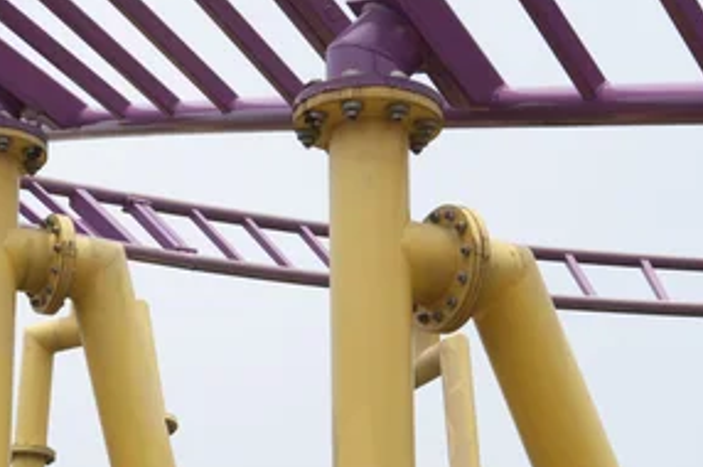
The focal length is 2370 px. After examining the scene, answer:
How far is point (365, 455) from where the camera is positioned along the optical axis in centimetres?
798

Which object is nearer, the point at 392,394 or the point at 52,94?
the point at 392,394

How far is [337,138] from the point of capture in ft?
27.6

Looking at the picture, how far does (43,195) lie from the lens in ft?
49.4

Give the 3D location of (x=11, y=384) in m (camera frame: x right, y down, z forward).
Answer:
(-1.43, 0.64, 9.95)

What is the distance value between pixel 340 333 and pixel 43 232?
2.55 m

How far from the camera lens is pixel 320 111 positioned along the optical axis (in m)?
8.40

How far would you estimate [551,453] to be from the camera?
28.9ft

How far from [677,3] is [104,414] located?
3.38m

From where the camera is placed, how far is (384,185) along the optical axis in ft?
27.3

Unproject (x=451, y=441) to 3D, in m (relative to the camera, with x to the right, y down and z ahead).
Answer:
(0.62, 1.30, 14.98)

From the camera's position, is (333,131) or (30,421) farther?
(30,421)

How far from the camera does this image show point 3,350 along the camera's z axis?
32.6 ft

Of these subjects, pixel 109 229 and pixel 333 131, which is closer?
pixel 333 131

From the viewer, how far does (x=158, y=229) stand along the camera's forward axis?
50.1ft

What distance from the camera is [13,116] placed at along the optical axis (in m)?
10.5

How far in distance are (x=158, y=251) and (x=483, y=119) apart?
232 inches

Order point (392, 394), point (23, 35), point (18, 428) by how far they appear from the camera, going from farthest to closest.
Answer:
point (18, 428) > point (23, 35) > point (392, 394)

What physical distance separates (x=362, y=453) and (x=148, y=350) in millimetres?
2811

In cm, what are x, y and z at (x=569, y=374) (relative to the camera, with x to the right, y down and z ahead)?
(81, 53, 893)

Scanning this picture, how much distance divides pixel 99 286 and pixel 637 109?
2754mm

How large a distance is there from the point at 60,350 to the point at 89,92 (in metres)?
4.37

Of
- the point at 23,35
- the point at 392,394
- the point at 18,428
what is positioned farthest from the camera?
the point at 18,428
